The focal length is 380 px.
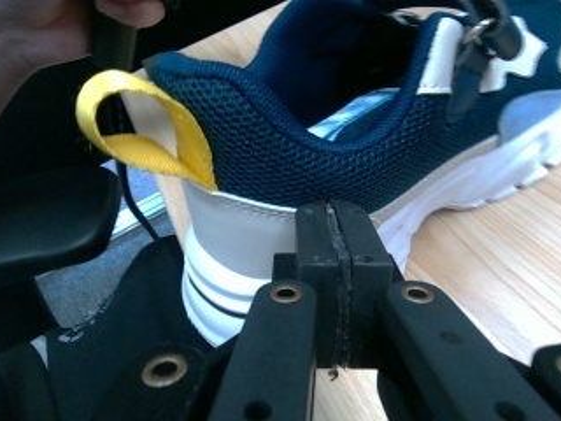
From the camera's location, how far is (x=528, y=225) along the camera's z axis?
15.5 cm

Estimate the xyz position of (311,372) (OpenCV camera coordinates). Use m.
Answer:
(0.004, 0.023, 0.054)

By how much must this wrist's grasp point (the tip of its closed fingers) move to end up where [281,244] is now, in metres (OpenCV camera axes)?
(-0.013, 0.004, 0.008)

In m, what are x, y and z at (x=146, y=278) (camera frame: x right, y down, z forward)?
(-0.096, 0.048, 0.277)

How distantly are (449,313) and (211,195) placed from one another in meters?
0.087

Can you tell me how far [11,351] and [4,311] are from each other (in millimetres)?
89

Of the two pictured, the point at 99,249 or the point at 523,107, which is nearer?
the point at 523,107

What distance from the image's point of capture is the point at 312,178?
11.0 cm

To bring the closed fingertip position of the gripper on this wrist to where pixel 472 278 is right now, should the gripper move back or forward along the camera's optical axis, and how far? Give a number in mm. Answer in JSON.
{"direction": "forward", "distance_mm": 35}

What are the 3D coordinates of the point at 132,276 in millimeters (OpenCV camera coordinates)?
(-109, 49, 286)

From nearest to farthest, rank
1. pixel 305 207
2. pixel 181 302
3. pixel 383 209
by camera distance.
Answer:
pixel 305 207 → pixel 383 209 → pixel 181 302

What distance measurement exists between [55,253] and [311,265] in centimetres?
23.2

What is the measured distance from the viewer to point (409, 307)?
6.5cm

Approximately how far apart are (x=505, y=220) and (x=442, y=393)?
0.136 m

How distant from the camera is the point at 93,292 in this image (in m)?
1.039

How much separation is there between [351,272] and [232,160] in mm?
59

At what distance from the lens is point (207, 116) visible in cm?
11.2

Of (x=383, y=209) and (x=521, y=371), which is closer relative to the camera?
(x=521, y=371)

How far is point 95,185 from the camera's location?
291mm

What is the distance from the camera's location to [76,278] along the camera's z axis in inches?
42.99

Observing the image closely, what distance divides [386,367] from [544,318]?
0.307 feet

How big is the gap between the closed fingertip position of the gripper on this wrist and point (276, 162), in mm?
26

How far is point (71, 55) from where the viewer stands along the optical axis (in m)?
0.232

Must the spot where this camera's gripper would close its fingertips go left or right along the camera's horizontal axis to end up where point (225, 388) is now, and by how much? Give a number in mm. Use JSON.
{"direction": "left", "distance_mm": 21}

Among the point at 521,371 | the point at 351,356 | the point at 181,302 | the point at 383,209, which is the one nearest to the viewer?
the point at 521,371

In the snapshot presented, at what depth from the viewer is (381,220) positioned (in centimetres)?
14.0

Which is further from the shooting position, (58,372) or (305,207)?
(58,372)
